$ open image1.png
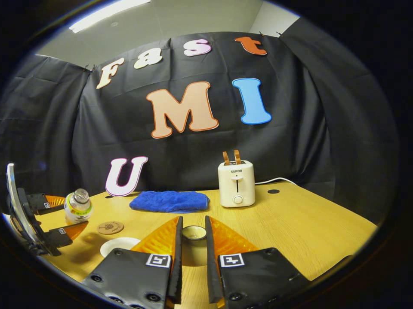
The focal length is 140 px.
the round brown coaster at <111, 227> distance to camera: 31 centimetres
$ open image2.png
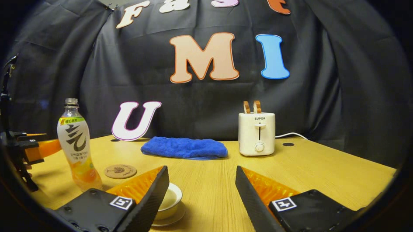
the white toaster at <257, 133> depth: 45 centimetres
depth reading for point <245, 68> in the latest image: 70 centimetres
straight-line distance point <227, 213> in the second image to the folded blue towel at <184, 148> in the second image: 37 centimetres
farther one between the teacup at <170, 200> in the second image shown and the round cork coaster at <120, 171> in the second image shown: The round cork coaster
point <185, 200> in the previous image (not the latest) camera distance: 51 centimetres
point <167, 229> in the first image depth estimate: 11 centimetres
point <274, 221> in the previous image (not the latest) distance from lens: 32 centimetres
